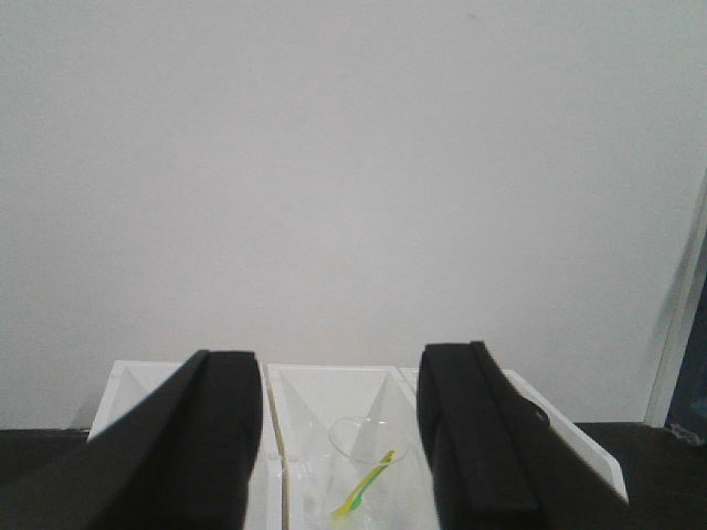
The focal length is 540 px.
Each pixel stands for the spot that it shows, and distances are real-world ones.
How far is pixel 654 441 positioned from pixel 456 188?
0.488 m

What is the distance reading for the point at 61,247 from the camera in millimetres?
601

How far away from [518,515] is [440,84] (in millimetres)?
626

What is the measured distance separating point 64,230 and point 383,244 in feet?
1.203

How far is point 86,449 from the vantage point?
78mm

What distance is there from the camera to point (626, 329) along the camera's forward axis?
804mm

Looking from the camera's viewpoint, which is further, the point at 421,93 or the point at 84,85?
the point at 421,93

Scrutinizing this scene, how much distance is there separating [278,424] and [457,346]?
0.418 metres

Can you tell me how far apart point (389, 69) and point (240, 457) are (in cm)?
59.5

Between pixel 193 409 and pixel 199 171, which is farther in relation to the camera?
pixel 199 171

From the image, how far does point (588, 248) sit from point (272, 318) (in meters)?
0.441

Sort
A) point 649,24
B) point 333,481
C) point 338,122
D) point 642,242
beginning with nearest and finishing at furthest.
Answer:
point 333,481
point 338,122
point 649,24
point 642,242

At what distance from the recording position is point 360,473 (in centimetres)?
50.2

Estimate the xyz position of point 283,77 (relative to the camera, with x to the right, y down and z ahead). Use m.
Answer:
(-0.066, -0.185, 0.607)

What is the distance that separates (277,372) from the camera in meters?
0.617

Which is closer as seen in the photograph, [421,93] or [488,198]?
[421,93]

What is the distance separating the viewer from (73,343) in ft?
2.064

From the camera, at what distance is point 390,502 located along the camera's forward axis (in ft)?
1.743

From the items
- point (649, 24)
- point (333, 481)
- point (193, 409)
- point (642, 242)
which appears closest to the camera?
point (193, 409)

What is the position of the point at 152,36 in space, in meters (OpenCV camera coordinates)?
(-0.197, -0.215, 0.568)

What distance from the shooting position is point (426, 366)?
0.118 meters

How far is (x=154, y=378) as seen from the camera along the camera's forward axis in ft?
1.960

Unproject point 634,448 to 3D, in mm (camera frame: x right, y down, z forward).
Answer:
(411, 290, 773)
